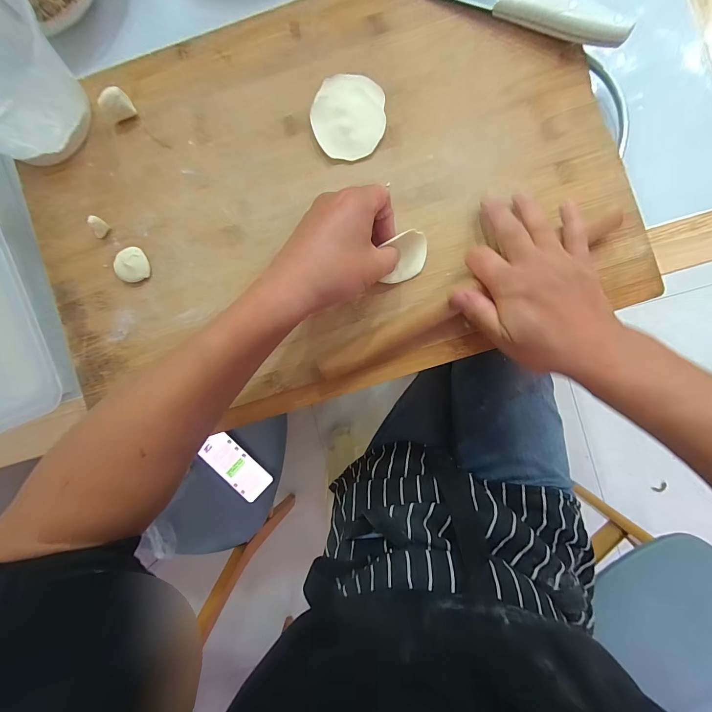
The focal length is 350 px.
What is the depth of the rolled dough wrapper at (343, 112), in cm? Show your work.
Opposite edges: (348, 73), (348, 162)
True size: about 8.8 cm
Size in pixels = 162 - 73 = 89 px
Depth = focal length * true size / size in pixels = 350 * 8.8 / 89 = 34.6 cm
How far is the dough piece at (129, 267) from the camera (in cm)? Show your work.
Opposite edges: (112, 266), (150, 266)
True size: about 3.8 cm
Size in pixels = 150 - 112 = 38 px
Depth = focal length * true size / size in pixels = 350 * 3.8 / 38 = 35.0 cm
